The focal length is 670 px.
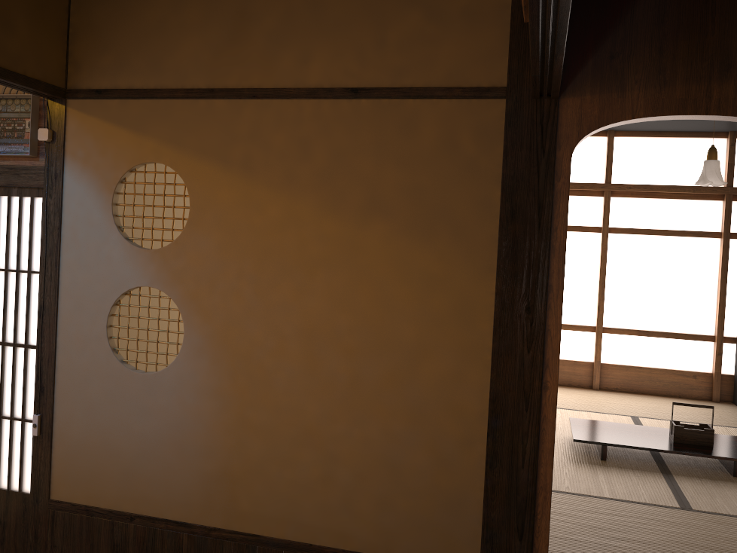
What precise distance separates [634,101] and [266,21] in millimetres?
1639

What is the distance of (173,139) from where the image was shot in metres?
3.15

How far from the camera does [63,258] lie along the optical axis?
332cm

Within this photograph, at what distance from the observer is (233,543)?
10.3ft

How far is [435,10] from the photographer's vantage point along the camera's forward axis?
9.25ft

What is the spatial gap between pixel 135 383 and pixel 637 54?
2.68 metres

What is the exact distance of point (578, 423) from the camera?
16.3ft

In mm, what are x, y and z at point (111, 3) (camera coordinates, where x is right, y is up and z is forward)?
(-1253, 1328, 3204)

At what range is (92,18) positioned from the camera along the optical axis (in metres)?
3.23

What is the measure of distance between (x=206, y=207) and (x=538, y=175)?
151 centimetres

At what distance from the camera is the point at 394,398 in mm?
2934

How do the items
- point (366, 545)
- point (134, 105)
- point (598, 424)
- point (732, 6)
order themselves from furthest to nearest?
1. point (598, 424)
2. point (134, 105)
3. point (366, 545)
4. point (732, 6)

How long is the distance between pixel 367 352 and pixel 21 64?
204 centimetres

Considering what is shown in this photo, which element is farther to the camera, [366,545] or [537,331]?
[366,545]

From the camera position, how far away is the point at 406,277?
9.51 feet

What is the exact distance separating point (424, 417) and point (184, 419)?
1150 millimetres

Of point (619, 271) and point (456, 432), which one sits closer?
point (456, 432)

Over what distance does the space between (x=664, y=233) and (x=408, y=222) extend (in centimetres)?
457

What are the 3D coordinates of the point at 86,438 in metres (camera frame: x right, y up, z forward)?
(-1.40, -0.80, 3.33)

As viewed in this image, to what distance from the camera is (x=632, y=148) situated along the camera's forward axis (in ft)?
34.9

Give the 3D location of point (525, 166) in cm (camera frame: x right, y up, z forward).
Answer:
(65, 46, 275)

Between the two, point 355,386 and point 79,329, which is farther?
point 79,329

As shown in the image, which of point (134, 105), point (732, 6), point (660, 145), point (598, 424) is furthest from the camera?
point (660, 145)
